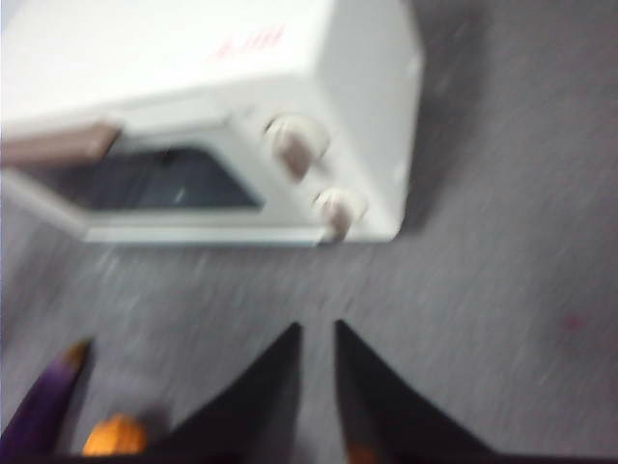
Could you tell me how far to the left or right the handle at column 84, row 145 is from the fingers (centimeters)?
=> From here, 14.3 cm to the left.
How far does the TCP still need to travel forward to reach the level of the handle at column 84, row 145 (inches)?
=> Roughly 6.5 in.
